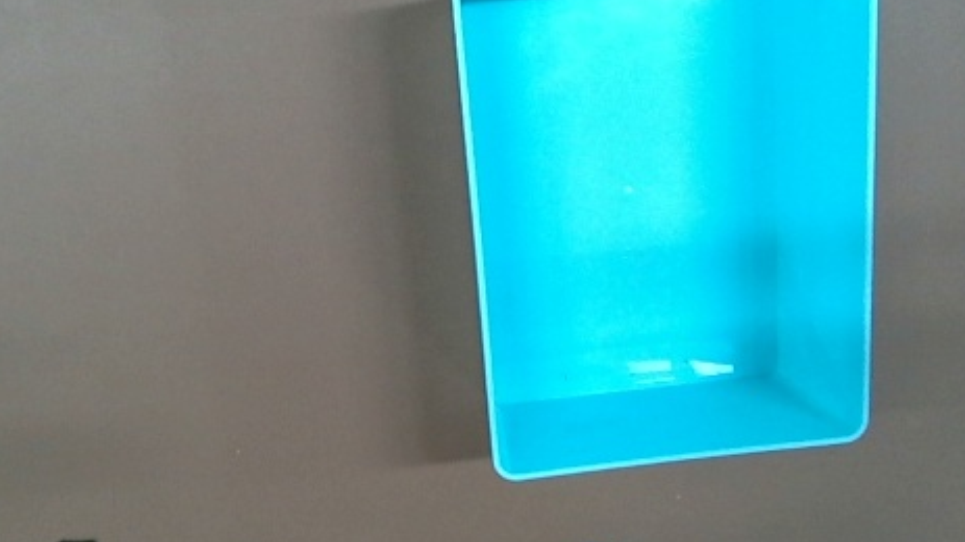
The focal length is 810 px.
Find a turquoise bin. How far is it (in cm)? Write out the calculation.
Location: (670, 84)
Opposite edges: (473, 213), (872, 178)
Size in pixels = √((872 − 473)² + (213 − 178)²) = 401 px
Actual size ≈ 25.1 cm
Depth = focal length × actual size ÷ size in pixels = 810 × 25.1 ÷ 401 = 50.7 cm
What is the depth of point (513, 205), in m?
0.579
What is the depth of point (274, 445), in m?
0.613
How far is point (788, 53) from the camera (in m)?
0.544
